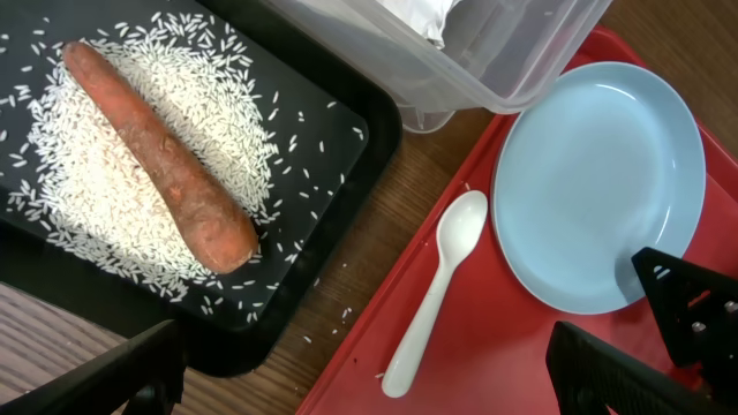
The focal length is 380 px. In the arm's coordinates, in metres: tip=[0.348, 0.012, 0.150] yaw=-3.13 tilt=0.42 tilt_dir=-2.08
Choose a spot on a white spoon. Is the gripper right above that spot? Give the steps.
White spoon: pixel (465, 217)
Going straight down, the gripper lands at: (317, 241)
Offset right in the picture: about 0.103 m
Offset up in the picture: about 0.014 m
Picture right, in the arm's axes = (cos(yaw), sin(yaw)) = (cos(-3.13), sin(-3.13)) = (-1.000, -0.012)
Picture up, in the arm's axes = (-sin(yaw), cos(yaw)) = (0.012, -1.000)
Move = offset right * picture right + offset up * picture up = 0.103 * (-1.000, -0.012) + 0.014 * (0.012, -1.000) = (-0.103, -0.015) m
New position = tip + move = (0.348, 0.012) + (-0.103, -0.015) = (0.245, -0.003) m
Distance to move = sqrt((-0.103)^2 + (-0.015)^2) = 0.104 m
Lined up (within 0.02 m)? 0.104 >= 0.02, so no
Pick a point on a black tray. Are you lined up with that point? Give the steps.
Black tray: pixel (314, 80)
Going straight down, the gripper lands at: (317, 241)
Offset right in the picture: about -0.001 m
Offset up in the picture: about 0.102 m
Picture right, in the arm's axes = (cos(yaw), sin(yaw)) = (cos(-3.13), sin(-3.13)) = (-1.000, -0.012)
Picture up, in the arm's axes = (-sin(yaw), cos(yaw)) = (0.012, -1.000)
Move = offset right * picture right + offset up * picture up = -0.001 * (-1.000, -0.012) + 0.102 * (0.012, -1.000) = (0.002, -0.102) m
New position = tip + move = (0.348, 0.012) + (0.002, -0.102) = (0.350, -0.090) m
Distance to move = sqrt(0.002^2 + (-0.102)^2) = 0.102 m
Lined up (within 0.02 m)? 0.102 >= 0.02, so no
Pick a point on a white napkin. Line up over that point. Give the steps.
White napkin: pixel (427, 24)
Going straight down, the gripper lands at: (317, 241)
Offset right in the picture: about 0.063 m
Offset up in the picture: about 0.130 m
Picture right, in the arm's axes = (cos(yaw), sin(yaw)) = (cos(-3.13), sin(-3.13)) = (-1.000, -0.012)
Picture up, in the arm's axes = (-sin(yaw), cos(yaw)) = (0.012, -1.000)
Move = offset right * picture right + offset up * picture up = 0.063 * (-1.000, -0.012) + 0.130 * (0.012, -1.000) = (-0.061, -0.131) m
New position = tip + move = (0.348, 0.012) + (-0.061, -0.131) = (0.287, -0.119) m
Distance to move = sqrt((-0.061)^2 + (-0.131)^2) = 0.145 m
Lined up before the move (within 0.02 m)? 0.145 >= 0.02, so no
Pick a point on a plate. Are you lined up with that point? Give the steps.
Plate: pixel (597, 190)
Going straight down, the gripper lands at: (317, 241)
Offset right in the picture: about 0.219 m
Offset up in the picture: about 0.031 m
Picture right, in the arm's axes = (cos(yaw), sin(yaw)) = (cos(-3.13), sin(-3.13)) = (-1.000, -0.012)
Picture up, in the arm's axes = (-sin(yaw), cos(yaw)) = (0.012, -1.000)
Move = offset right * picture right + offset up * picture up = 0.219 * (-1.000, -0.012) + 0.031 * (0.012, -1.000) = (-0.219, -0.034) m
New position = tip + move = (0.348, 0.012) + (-0.219, -0.034) = (0.129, -0.022) m
Distance to move = sqrt((-0.219)^2 + (-0.034)^2) = 0.222 m
Lined up (within 0.02 m)? 0.222 >= 0.02, so no
